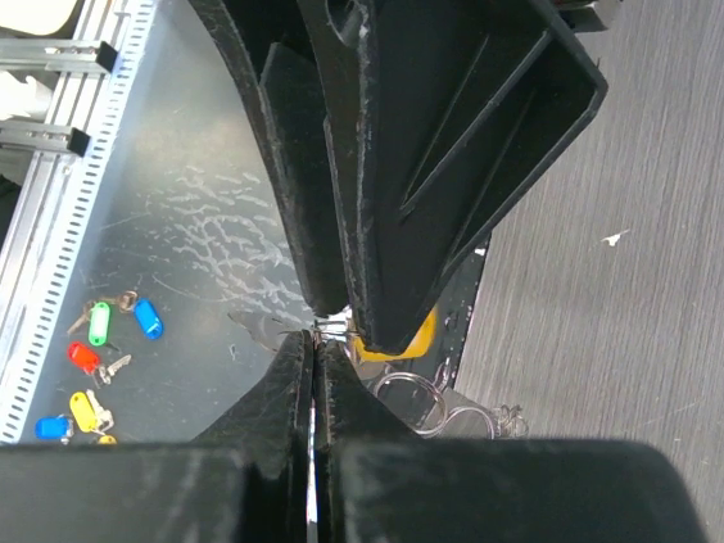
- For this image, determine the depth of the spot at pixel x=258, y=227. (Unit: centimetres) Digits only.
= 58.2
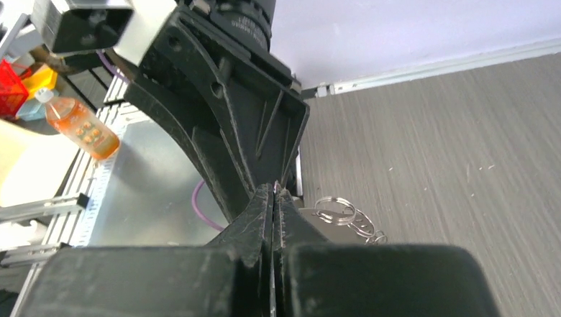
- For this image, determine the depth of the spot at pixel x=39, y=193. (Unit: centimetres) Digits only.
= 121.5
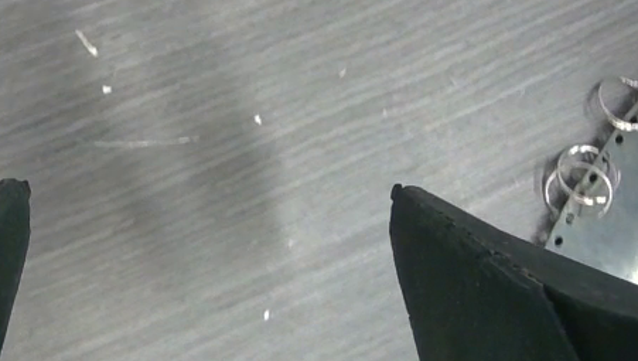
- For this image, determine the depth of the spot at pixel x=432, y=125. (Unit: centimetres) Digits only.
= 24.5
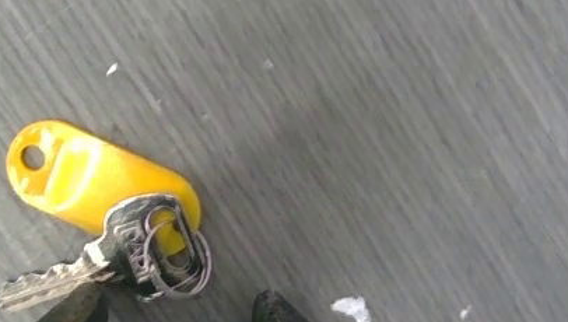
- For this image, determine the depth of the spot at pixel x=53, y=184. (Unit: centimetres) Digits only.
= 13.9
